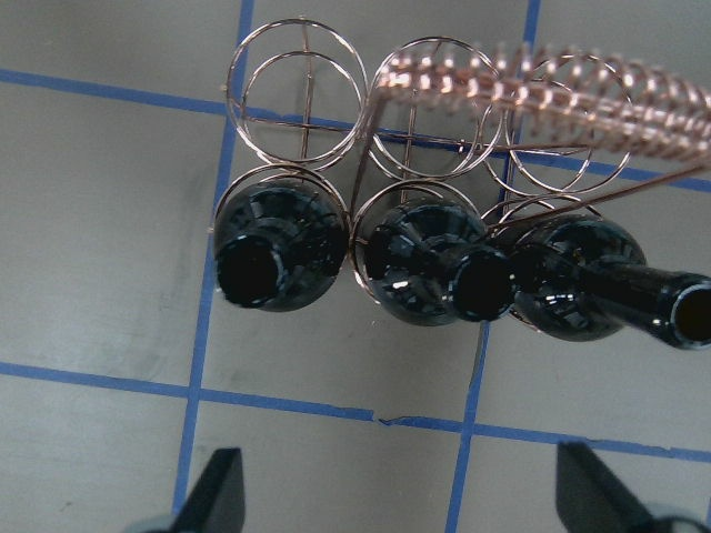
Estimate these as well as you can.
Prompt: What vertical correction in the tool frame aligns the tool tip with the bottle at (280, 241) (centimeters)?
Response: Up 6.5 cm

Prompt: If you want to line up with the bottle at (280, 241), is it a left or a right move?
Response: Left

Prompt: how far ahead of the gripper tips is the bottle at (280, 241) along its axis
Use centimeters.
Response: 3.0 cm

